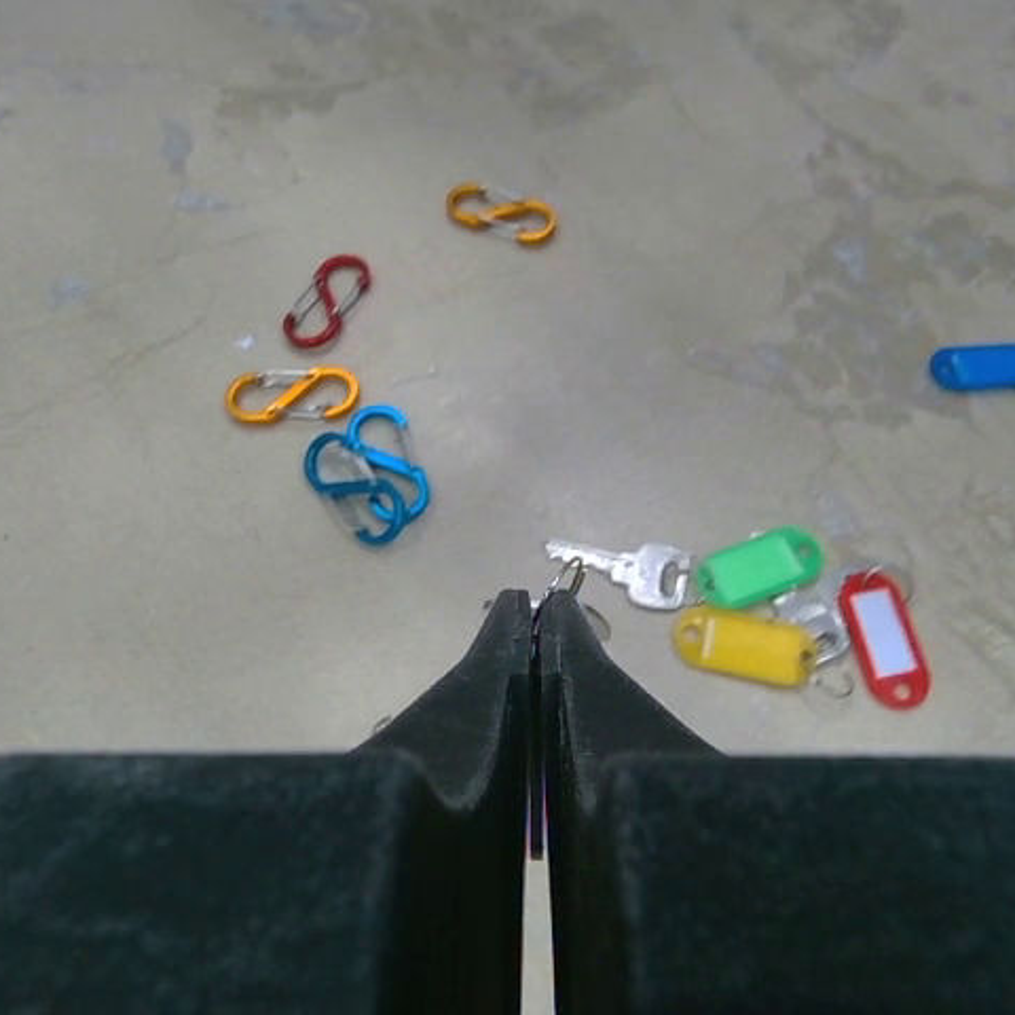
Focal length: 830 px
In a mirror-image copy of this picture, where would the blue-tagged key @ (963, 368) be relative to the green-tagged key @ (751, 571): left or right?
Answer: left
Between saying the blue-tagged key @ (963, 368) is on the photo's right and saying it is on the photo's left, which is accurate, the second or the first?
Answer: the first
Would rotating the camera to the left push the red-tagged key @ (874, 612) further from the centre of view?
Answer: yes
